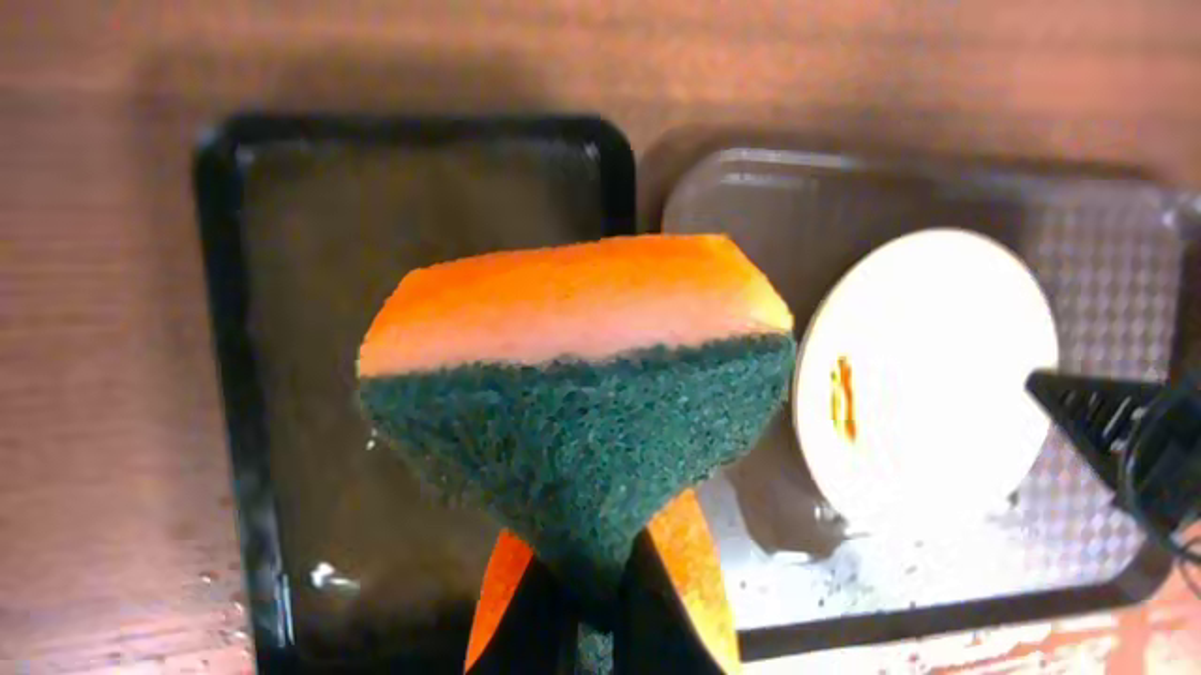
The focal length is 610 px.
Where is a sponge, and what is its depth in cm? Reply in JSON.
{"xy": [577, 366], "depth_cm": 6.6}
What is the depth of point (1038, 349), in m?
0.404
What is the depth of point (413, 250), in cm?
30.3
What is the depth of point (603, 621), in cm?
6.8
